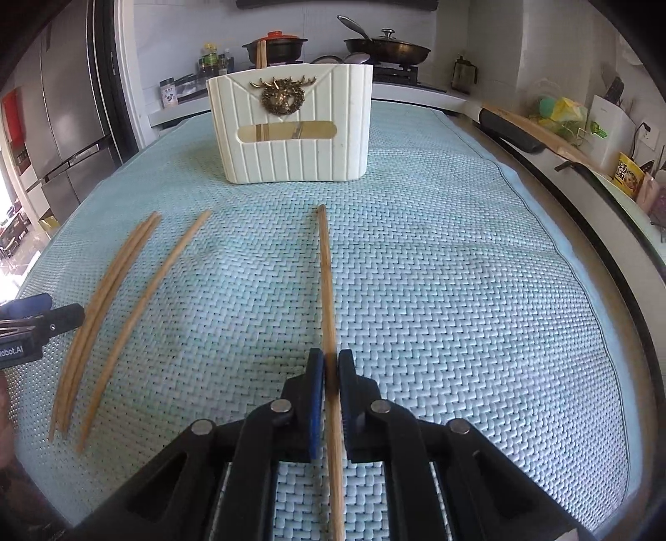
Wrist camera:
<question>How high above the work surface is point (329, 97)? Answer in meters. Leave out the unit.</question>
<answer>0.091</answer>
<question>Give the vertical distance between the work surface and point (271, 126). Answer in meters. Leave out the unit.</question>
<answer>0.064</answer>
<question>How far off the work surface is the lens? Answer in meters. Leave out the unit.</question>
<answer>0.127</answer>
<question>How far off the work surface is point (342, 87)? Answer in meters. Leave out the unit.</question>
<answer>0.102</answer>
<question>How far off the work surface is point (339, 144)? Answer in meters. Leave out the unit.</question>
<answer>0.043</answer>
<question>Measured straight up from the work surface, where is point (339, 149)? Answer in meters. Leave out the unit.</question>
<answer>0.038</answer>
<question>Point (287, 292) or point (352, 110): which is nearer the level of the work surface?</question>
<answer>point (287, 292)</answer>
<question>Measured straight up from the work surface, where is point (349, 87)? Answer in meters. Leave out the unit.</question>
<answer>0.102</answer>
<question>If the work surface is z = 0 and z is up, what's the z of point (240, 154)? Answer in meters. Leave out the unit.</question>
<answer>0.037</answer>
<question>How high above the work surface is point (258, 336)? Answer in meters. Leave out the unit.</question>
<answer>0.000</answer>
